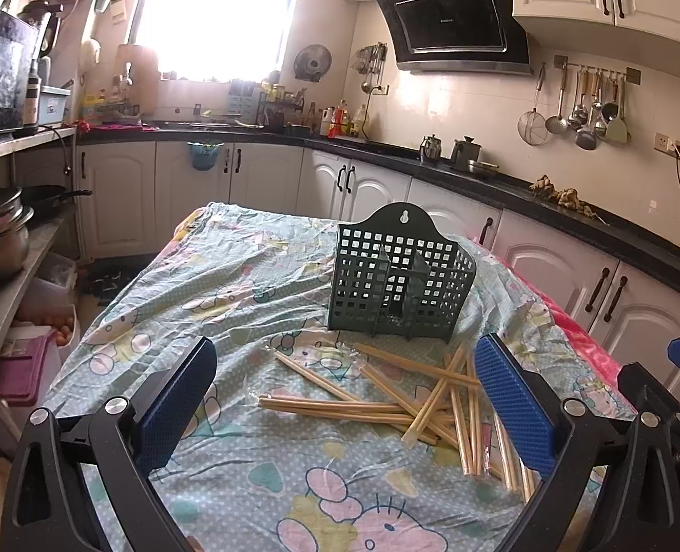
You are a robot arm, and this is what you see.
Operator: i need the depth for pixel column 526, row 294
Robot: 58.1 centimeters or so.
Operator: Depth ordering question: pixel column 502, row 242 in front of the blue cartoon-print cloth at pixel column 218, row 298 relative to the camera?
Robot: No
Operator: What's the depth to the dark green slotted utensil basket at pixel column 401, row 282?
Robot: Somewhere near 39.3 centimeters.
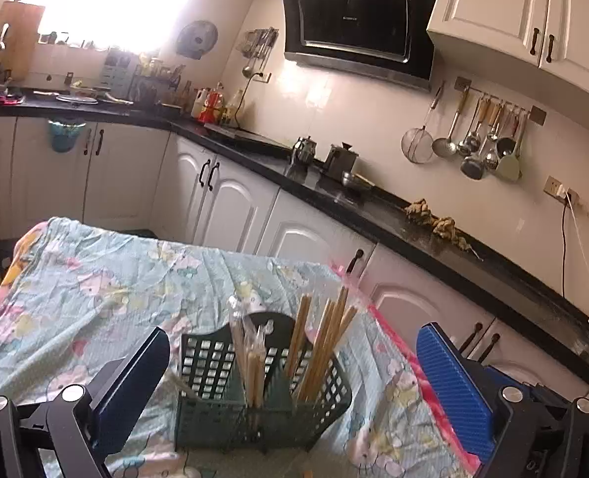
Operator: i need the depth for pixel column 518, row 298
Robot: 71.4 centimeters or so.
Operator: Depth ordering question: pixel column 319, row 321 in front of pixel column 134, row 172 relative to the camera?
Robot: Yes
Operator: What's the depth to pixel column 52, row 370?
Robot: Somewhere near 25.9 centimeters.
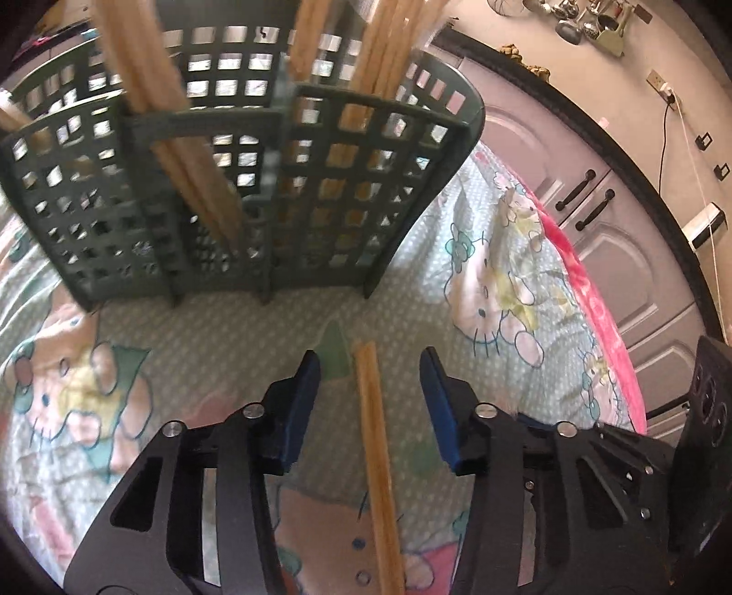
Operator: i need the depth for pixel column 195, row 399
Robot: 9.9 centimeters or so.
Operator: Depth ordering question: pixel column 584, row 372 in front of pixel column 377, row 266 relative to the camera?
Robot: No
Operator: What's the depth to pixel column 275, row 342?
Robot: Somewhere near 12.7 centimeters.
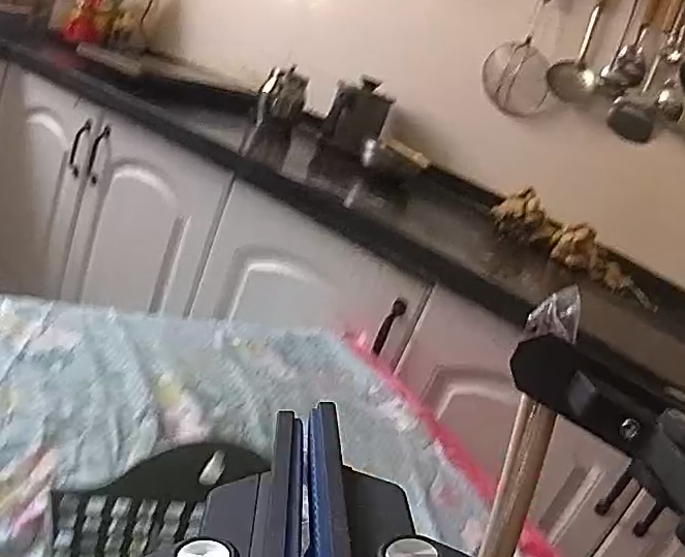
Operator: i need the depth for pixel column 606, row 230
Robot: 125.4 centimeters or so.
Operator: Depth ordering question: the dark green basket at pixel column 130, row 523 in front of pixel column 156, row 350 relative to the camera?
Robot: Yes
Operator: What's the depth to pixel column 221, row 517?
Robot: Somewhere near 9.1 centimeters.
